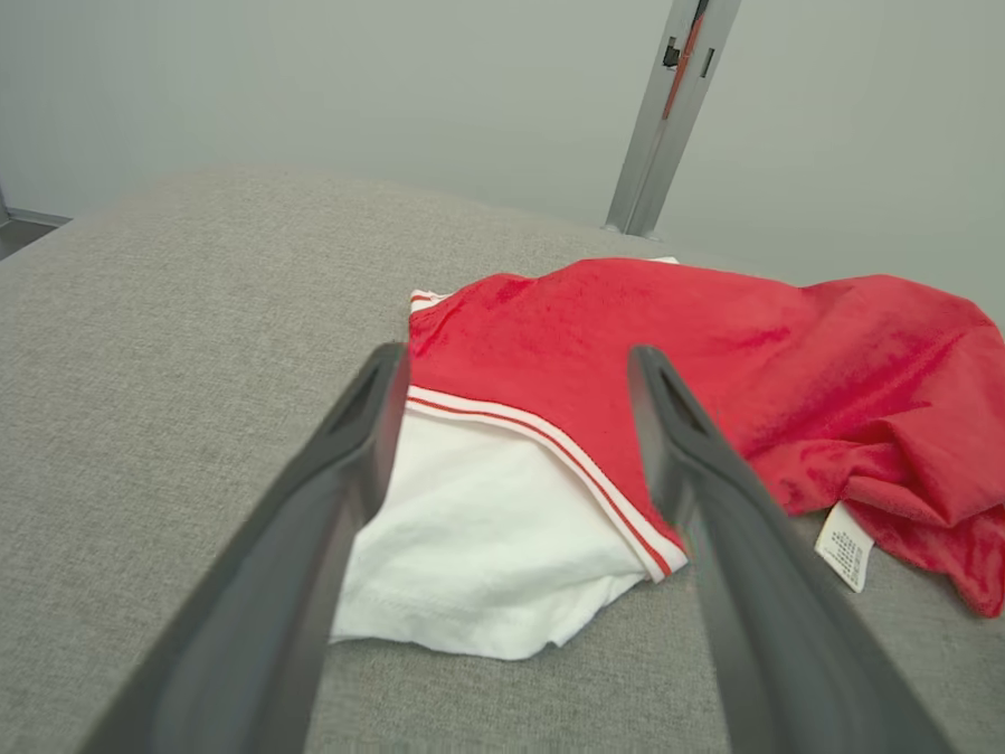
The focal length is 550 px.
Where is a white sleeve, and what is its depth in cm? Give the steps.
Pixel: (480, 531)
Edges: (478, 655), (530, 436)
Size in pixels = √((530 − 478)² + (655 − 436)²) = 225 px
Real size ≈ 8.4 cm
Distance = focal length × real size ÷ size in pixels = 550 × 8.4 ÷ 225 = 20.5 cm
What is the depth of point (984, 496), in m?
0.239
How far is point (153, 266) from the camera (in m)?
0.335
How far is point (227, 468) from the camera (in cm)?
23.3
